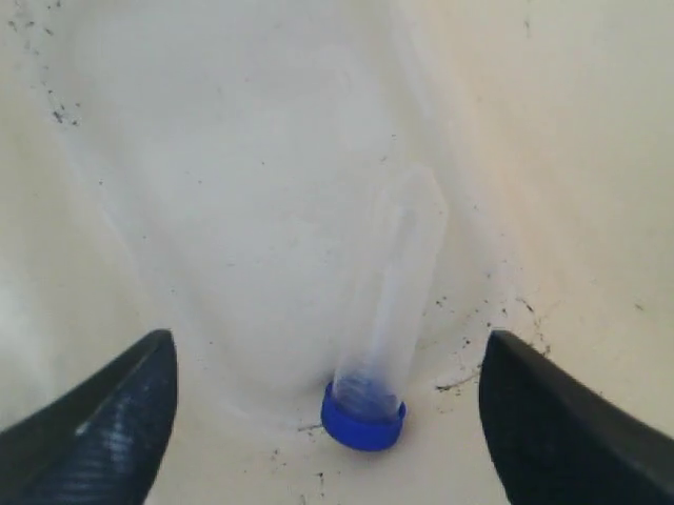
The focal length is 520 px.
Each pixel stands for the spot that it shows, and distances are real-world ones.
direct distance the spot at pixel 389,341–the spot at pixel 38,309	12.9 cm
the spot at pixel 26,405 distance from lens	14.6 cm
3D dist the spot at pixel 26,405 to the spot at pixel 65,380	1.8 cm
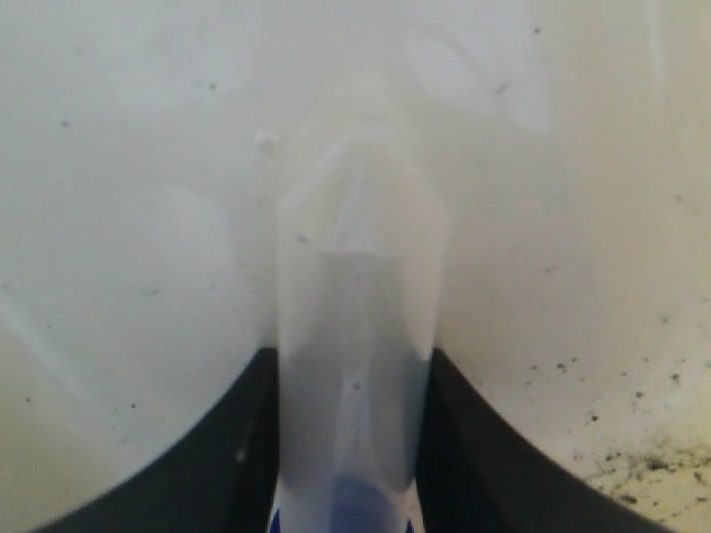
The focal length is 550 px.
direct distance the spot at pixel 455,313–the spot at pixel 588,86	4.8 cm
the spot at pixel 455,313 distance from lens	11.1 cm
3D dist the spot at pixel 207,330 to the spot at pixel 651,451	10.7 cm
